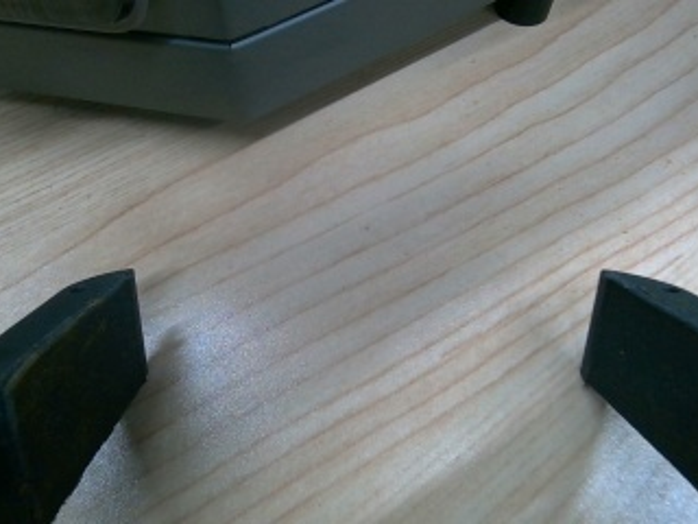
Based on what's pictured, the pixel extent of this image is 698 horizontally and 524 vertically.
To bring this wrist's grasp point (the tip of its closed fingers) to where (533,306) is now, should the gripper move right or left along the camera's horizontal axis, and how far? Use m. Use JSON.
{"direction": "right", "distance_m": 0.028}

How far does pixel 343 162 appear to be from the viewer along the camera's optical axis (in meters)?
0.091

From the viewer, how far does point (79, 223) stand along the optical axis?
0.262ft

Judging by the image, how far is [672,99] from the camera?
103mm

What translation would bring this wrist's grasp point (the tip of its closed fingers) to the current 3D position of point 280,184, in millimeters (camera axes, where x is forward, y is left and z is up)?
(-26, 14, 22)

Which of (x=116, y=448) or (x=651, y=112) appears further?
(x=651, y=112)

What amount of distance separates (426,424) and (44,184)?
0.082 metres

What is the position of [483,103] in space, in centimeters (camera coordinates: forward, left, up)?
(10.0, -2.8, 3.3)

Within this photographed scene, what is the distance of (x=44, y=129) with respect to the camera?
9.3 cm

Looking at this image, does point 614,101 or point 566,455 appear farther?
point 614,101

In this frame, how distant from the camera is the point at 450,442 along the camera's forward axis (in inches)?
2.65

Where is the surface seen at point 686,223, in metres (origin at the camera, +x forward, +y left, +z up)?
(0.087, -0.059, 0.007)

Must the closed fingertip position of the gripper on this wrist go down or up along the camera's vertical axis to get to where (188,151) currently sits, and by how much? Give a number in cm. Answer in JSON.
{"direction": "up", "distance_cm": 2.9}

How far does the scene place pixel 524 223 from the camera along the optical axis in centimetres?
8.6

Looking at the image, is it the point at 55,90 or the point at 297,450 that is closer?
the point at 297,450

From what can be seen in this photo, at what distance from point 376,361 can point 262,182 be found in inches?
1.56

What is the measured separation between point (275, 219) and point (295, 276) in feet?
0.039

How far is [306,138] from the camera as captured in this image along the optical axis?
94 millimetres

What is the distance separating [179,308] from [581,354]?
0.062 meters

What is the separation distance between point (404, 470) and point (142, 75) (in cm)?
7.7

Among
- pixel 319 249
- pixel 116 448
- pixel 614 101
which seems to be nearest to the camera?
pixel 116 448

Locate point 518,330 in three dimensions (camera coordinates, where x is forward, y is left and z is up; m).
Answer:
(0.076, -0.026, -0.011)

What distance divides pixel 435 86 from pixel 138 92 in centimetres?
6.0

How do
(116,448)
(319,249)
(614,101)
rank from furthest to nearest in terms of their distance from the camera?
(614,101) > (319,249) > (116,448)

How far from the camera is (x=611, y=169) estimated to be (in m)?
0.093

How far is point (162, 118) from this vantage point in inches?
3.70

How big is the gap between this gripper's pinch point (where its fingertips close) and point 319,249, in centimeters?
3.4
